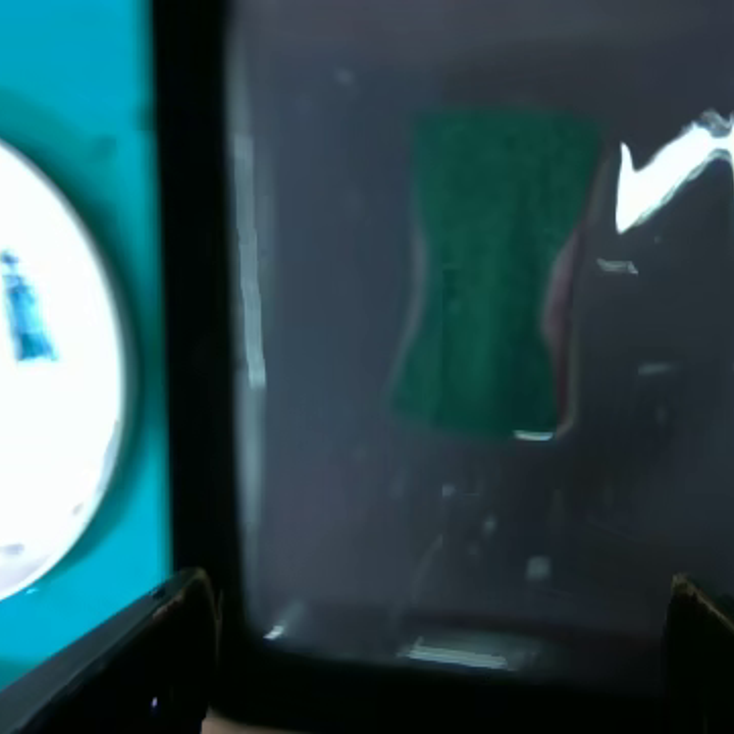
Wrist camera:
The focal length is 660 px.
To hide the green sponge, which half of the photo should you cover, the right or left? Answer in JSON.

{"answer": "right"}

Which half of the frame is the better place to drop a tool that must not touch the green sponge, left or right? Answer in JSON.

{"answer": "left"}

